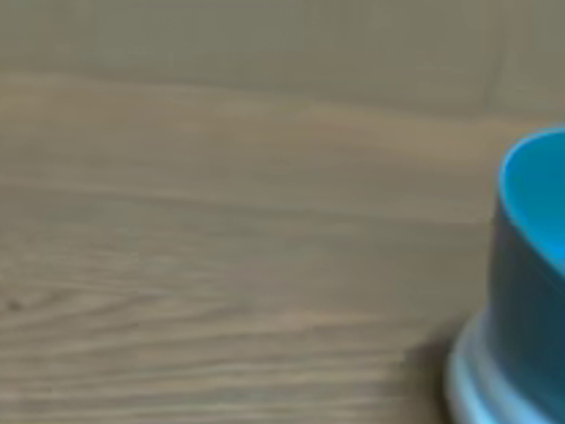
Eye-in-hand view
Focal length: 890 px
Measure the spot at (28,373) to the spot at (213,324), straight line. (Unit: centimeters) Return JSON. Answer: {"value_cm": 8.8}
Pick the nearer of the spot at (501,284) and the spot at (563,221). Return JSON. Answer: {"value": "spot at (501,284)"}
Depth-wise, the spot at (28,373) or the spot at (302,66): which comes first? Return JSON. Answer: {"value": "spot at (28,373)"}
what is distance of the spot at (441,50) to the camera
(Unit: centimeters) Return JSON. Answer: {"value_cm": 64.4}
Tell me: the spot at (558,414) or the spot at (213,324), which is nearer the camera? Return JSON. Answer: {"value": "spot at (558,414)"}
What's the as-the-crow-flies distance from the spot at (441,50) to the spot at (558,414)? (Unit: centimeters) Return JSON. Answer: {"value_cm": 37.7}
